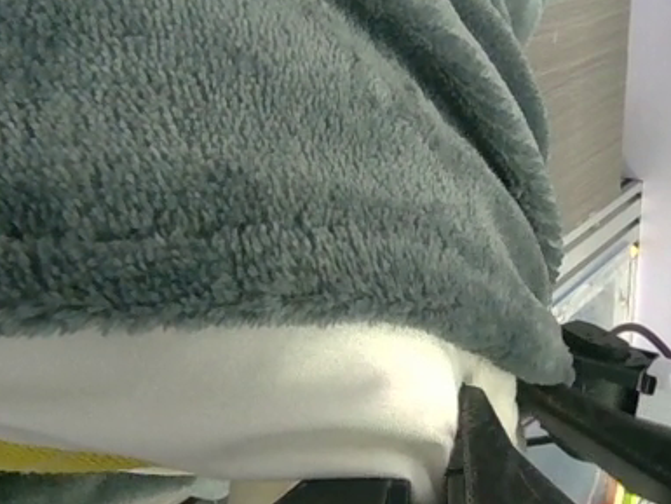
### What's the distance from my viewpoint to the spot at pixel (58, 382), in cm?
9.5cm.

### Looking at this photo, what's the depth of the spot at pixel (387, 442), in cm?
9.9cm.

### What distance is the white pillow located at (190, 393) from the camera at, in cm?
9.8cm.

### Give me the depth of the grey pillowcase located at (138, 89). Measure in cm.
9.5cm.

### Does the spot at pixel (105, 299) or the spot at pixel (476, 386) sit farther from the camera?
The spot at pixel (476, 386).

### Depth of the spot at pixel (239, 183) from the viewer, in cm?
9.7cm.

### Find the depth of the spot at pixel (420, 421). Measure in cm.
10.4cm.

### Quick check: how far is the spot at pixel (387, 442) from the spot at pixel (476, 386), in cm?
3.7cm.

